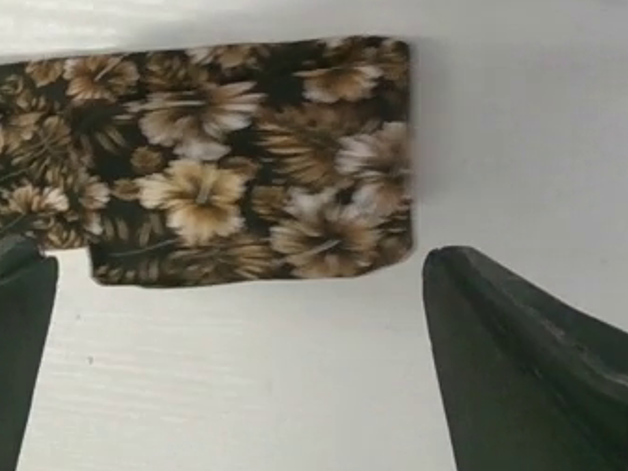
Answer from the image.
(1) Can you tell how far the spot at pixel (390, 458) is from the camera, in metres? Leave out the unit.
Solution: 0.314
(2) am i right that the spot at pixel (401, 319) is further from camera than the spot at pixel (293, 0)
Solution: yes
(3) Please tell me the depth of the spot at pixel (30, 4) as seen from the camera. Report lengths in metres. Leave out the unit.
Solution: 0.245
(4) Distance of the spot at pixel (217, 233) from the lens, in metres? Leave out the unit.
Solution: 0.222
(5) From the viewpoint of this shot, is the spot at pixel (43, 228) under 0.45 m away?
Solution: yes
